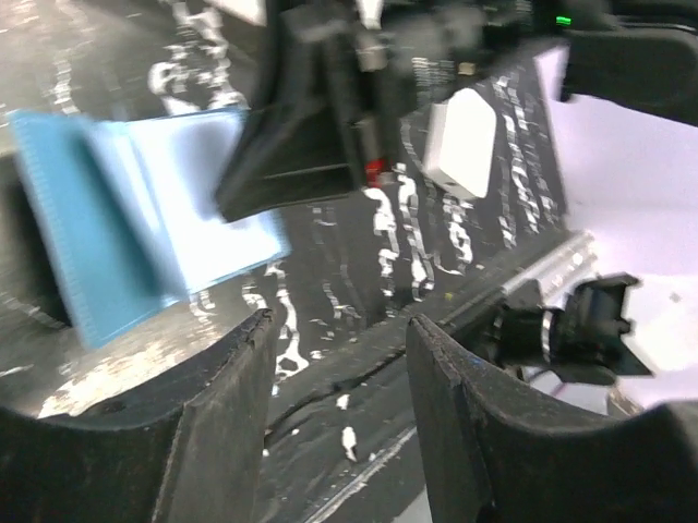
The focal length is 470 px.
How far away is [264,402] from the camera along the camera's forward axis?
0.419 feet

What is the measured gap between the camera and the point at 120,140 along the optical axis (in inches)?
9.79

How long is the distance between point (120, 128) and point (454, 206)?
319mm

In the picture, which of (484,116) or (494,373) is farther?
(484,116)

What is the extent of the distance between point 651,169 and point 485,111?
0.277 meters

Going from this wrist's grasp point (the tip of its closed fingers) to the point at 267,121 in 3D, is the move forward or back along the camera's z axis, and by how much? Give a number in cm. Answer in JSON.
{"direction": "forward", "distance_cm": 8.2}

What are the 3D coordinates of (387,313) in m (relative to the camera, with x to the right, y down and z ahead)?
(0.033, 0.044, 0.397)

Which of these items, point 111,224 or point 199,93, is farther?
point 199,93

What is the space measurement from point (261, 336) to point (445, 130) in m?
0.368

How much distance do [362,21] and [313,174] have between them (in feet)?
0.283

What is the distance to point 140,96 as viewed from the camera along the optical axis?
0.271 meters

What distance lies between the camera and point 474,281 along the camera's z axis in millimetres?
492

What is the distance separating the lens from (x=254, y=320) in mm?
132

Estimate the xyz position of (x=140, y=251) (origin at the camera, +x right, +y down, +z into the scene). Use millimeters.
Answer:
(-114, -6, 257)

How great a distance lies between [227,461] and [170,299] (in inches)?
7.70

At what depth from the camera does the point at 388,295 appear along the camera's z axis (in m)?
0.400

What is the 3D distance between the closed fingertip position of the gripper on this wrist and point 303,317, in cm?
19.2

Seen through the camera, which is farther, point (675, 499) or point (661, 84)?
point (661, 84)

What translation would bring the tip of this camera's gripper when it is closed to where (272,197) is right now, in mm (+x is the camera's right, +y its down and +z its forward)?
(-39, -54, 111)

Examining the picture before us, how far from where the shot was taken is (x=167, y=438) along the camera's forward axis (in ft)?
0.196

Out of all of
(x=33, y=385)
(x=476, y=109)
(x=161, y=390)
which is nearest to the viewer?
(x=161, y=390)

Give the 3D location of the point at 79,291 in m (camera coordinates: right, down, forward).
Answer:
(-0.125, 0.014, 0.217)

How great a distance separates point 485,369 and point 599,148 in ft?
2.131

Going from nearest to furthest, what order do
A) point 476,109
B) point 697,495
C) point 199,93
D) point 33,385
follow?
1. point 697,495
2. point 33,385
3. point 199,93
4. point 476,109

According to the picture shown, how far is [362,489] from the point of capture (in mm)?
360

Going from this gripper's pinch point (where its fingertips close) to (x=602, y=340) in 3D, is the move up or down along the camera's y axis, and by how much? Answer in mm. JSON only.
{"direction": "down", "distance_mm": 46}

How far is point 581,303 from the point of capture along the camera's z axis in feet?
1.387
